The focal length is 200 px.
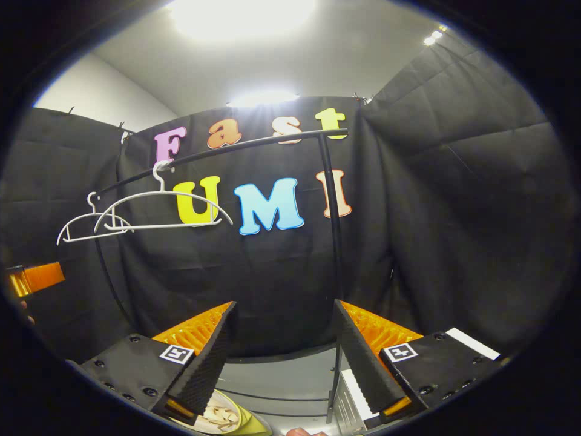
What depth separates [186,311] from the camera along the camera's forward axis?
954 millimetres

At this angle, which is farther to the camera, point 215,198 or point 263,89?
point 263,89

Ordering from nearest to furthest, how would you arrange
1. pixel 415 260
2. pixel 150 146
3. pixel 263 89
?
1. pixel 415 260
2. pixel 150 146
3. pixel 263 89

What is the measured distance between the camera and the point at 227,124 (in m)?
1.04

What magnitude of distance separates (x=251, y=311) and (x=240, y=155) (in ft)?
3.40

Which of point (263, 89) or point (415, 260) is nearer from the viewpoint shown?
point (415, 260)

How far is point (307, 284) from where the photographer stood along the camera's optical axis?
1.03 metres

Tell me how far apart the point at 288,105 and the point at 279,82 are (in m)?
1.47

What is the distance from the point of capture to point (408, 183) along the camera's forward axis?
0.80m

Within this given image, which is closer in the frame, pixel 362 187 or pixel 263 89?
pixel 362 187

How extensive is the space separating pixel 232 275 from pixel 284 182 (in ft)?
2.13

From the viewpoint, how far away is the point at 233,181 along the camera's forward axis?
3.354 feet

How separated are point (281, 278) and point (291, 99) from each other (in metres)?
1.29

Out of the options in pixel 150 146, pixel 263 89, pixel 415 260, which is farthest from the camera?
pixel 263 89

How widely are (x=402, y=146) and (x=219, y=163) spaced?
3.286ft

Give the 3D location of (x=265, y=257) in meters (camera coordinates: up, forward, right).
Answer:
(-0.242, 1.009, -0.134)

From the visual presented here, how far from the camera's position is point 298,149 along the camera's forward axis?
3.435 feet

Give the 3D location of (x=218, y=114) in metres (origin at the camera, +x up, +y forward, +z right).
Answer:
(0.780, 1.035, -0.465)

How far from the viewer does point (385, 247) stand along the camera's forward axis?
39.09 inches

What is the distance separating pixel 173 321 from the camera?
92.4cm

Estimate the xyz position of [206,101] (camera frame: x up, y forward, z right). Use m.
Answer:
(1.876, 2.057, -1.160)

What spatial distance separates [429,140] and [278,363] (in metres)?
1.82

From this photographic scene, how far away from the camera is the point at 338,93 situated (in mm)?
2263
